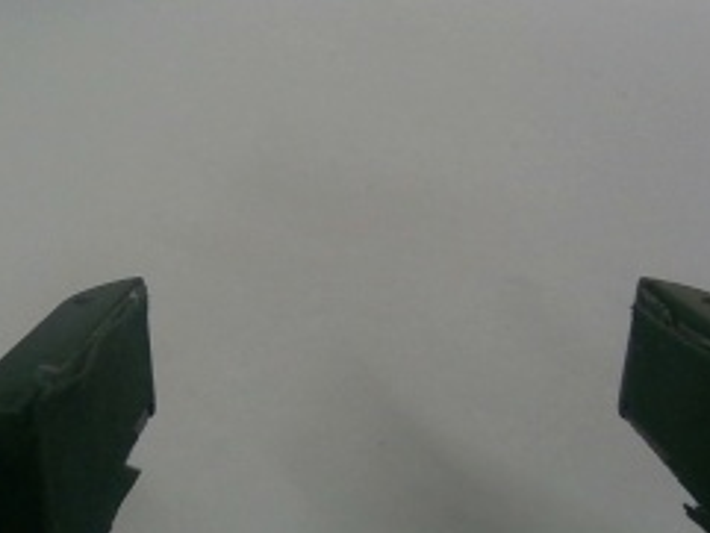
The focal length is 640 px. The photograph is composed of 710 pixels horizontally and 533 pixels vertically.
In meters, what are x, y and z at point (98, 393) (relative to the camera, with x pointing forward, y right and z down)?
(0.078, -0.032, 0.016)

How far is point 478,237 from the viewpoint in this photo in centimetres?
16.7

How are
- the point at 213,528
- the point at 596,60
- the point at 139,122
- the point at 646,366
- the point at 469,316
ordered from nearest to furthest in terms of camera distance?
the point at 646,366
the point at 213,528
the point at 469,316
the point at 139,122
the point at 596,60

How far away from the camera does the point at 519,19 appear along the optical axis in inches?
8.71

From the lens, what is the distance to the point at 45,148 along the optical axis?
17.5 centimetres

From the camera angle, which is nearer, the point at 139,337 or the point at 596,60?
the point at 139,337

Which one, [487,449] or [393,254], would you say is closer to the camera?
[487,449]

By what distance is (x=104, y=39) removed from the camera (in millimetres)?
203

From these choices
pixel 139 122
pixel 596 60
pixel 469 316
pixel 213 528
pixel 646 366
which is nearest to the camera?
pixel 646 366

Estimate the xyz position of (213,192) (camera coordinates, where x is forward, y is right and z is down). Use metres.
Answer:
(0.169, -0.038, -0.020)

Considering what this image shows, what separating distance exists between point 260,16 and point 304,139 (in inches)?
2.33

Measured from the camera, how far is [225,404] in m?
0.14

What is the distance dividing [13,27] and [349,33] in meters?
0.11

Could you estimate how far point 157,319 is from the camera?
5.80 inches

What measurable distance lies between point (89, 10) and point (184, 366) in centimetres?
13.8

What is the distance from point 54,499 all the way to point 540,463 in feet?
0.33

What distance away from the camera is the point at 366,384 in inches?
5.58

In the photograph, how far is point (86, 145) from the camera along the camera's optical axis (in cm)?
17.6

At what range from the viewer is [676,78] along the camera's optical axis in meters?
0.21

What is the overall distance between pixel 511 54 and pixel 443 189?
6.5 centimetres

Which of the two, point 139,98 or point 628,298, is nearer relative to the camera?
point 628,298

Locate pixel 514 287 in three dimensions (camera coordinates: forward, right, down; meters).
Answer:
(0.159, 0.039, 0.005)

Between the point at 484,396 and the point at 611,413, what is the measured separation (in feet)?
0.09
